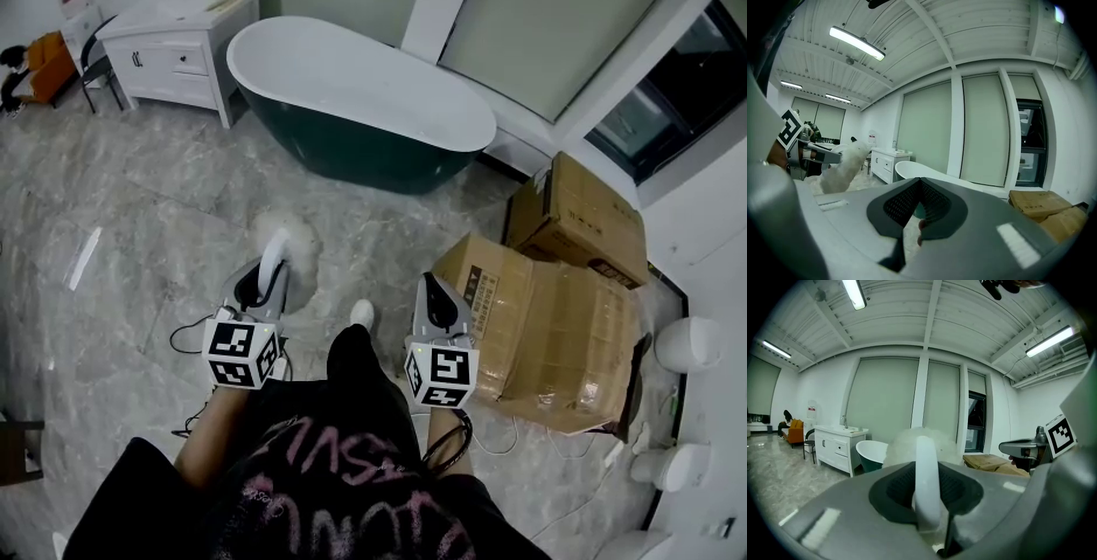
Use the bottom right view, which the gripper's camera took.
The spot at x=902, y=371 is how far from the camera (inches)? 63in or so.
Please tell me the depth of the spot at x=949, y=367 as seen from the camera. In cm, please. Approximately 169cm.
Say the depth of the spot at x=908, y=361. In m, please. 1.61m from the camera.
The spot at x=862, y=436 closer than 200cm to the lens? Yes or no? yes
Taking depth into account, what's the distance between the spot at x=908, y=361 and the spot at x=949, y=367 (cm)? Best guess: 94cm.
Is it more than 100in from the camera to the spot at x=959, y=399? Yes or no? no
